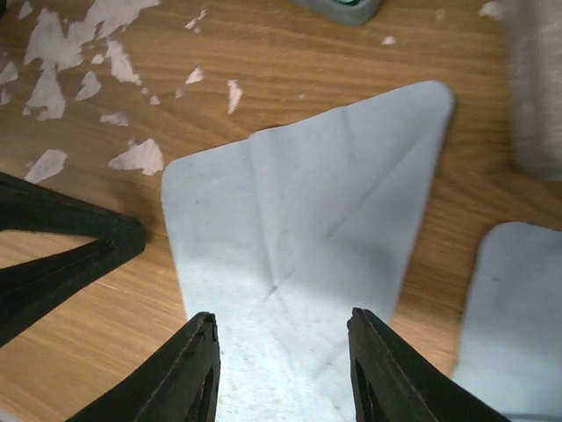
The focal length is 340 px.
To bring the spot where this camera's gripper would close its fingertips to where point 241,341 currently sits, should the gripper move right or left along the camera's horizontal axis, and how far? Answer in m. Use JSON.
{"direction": "left", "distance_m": 0.020}

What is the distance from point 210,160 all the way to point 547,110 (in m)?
0.130

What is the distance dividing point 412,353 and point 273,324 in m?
0.097

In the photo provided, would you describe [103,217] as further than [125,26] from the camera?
No

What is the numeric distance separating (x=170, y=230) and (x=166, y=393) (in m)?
0.119

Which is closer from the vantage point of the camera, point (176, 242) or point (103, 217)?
point (103, 217)

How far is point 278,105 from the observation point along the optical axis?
0.155 m

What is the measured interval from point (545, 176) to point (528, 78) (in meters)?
0.031

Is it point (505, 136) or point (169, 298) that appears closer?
point (505, 136)

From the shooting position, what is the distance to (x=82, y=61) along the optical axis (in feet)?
0.616

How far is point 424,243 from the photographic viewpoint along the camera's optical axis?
0.454ft

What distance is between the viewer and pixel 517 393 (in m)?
0.128

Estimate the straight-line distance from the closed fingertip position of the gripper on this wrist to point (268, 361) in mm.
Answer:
72

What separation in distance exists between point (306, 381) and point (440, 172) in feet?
0.349

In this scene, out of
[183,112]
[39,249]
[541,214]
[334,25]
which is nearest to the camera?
[541,214]

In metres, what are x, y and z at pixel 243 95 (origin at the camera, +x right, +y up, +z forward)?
(-0.018, 0.055, 0.160)

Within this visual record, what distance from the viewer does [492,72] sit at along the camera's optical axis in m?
0.130

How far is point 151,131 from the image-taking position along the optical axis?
6.91 inches

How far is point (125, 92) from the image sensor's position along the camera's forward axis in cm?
18.0

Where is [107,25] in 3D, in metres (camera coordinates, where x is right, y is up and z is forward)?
(-0.094, 0.101, 0.183)

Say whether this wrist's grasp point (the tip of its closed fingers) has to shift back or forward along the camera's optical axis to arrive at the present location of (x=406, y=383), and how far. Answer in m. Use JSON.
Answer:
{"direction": "back", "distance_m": 0.036}

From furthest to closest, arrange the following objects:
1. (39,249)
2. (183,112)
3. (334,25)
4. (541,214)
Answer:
(39,249), (183,112), (334,25), (541,214)

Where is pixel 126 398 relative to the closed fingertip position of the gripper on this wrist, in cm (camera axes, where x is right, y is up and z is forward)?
(-2.5, 0.3, -4.1)

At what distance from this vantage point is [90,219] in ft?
0.461

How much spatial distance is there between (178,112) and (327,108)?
0.244ft

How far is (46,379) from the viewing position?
0.199m

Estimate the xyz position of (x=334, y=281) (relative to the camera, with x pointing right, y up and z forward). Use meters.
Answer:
(0.022, -0.030, 0.149)
